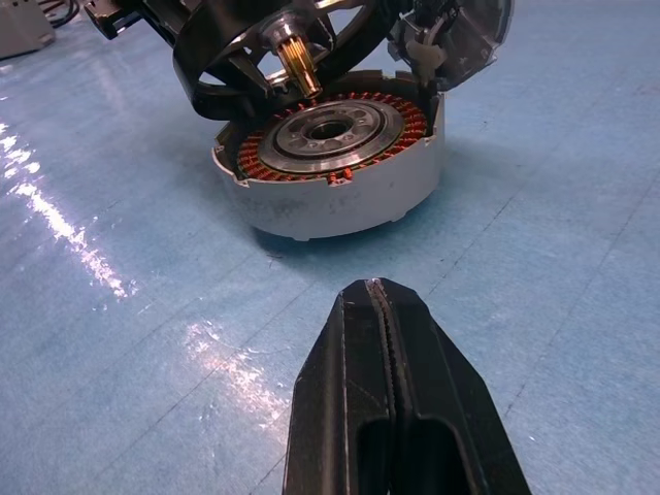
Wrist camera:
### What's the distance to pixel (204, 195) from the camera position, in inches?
8.2 inches

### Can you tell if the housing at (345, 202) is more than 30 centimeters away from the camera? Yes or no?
No

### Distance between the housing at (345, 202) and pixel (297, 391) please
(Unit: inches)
3.1 inches

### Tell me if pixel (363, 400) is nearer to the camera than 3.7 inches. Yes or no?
Yes

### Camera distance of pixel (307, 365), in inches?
2.9 inches

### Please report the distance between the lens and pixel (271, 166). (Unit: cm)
16.0 centimeters

